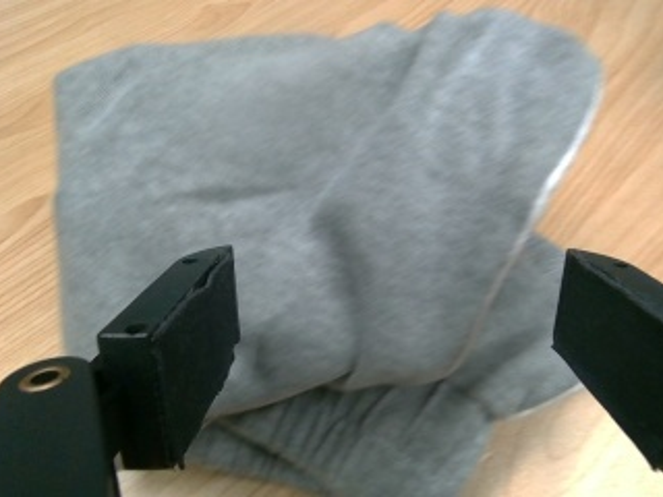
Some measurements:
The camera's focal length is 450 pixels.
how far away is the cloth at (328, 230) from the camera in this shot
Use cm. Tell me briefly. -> The cloth at (328, 230) is at a depth of 17.3 centimeters.
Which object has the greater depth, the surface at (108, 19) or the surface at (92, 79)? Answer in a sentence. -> Between the surface at (108, 19) and the surface at (92, 79), the one lying at greater depth is the surface at (108, 19).
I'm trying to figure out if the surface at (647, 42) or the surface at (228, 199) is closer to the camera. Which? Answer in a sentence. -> Between the surface at (647, 42) and the surface at (228, 199), the lens is nearest to the surface at (228, 199).
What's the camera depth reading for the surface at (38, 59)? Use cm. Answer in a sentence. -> Relative to the camera, the surface at (38, 59) sits at a depth of 26.8 centimeters.
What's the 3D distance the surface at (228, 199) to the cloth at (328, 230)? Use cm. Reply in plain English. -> Straight-line distance, the surface at (228, 199) to the cloth at (328, 230): 5.1 centimeters.
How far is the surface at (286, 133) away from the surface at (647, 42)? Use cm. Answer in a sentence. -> As the crow flies, the surface at (286, 133) to the surface at (647, 42) is 22.9 centimeters.
